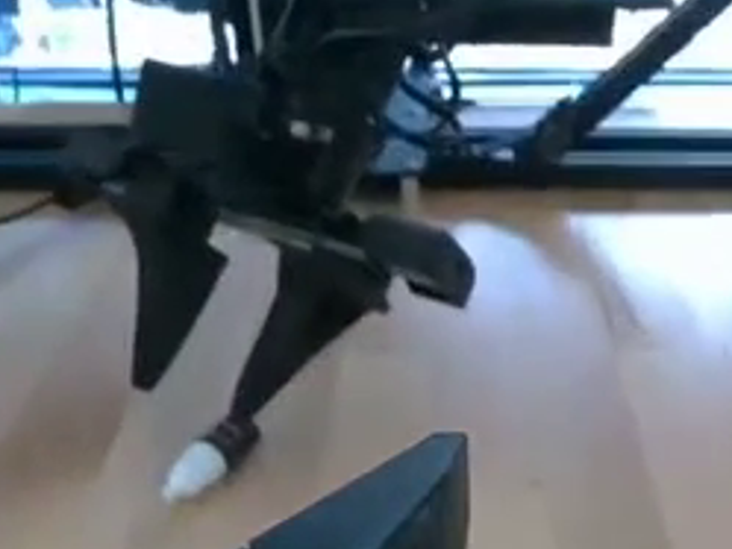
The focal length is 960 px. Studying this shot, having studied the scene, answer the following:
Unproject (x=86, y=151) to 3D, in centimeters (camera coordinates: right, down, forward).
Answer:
(-11.6, -5.3, 44.8)

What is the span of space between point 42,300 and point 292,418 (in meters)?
0.182

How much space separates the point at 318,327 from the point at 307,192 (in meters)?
0.056

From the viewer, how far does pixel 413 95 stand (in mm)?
738

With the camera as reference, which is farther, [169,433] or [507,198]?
[507,198]

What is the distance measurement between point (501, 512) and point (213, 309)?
8.73 inches

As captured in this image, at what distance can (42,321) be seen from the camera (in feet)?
1.783

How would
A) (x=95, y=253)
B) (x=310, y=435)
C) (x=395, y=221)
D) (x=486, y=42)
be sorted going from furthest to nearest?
(x=486, y=42), (x=95, y=253), (x=310, y=435), (x=395, y=221)

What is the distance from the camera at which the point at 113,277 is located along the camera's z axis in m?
0.582

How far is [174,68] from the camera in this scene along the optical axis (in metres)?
0.383

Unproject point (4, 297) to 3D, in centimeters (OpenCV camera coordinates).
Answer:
(-18.9, 1.4, 56.8)

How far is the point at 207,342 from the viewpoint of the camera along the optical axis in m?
0.517

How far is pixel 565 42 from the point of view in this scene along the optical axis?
3.126ft

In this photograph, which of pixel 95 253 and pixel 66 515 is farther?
pixel 95 253

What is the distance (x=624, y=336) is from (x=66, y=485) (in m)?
0.274

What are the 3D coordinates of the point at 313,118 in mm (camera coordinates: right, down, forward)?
(-19, -62, 395)

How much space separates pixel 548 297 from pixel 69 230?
301 mm

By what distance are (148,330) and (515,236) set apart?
0.260m

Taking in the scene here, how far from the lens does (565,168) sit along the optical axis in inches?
26.17

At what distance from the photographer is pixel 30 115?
777 millimetres

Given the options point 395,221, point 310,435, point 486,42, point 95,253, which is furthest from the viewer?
point 486,42

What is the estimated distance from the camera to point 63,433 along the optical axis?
1.506ft

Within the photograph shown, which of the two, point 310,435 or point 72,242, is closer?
point 310,435
